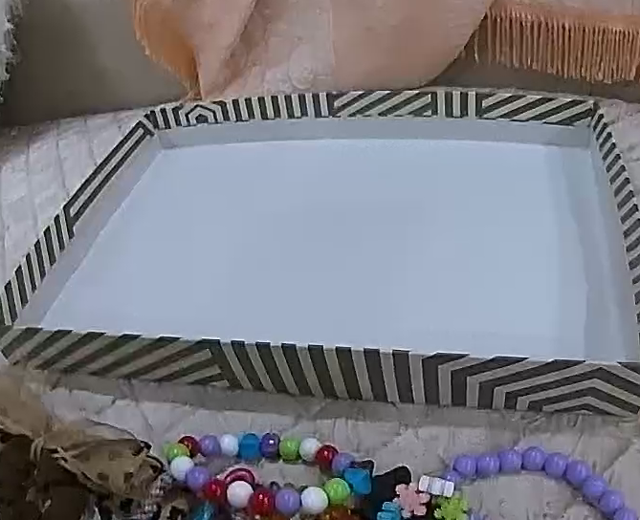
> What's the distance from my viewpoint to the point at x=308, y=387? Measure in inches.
The point at x=308, y=387 sits about 9.7 inches away.
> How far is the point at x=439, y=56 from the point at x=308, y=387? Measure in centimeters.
Looks like 31.0 centimeters.
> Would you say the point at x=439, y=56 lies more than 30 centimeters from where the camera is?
Yes
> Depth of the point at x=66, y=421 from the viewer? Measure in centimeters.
Roughly 26.9 centimeters from the viewpoint.
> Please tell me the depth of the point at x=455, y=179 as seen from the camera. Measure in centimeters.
Estimated at 36.1 centimeters.
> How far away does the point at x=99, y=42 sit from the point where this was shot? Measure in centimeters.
Its depth is about 58.1 centimeters.
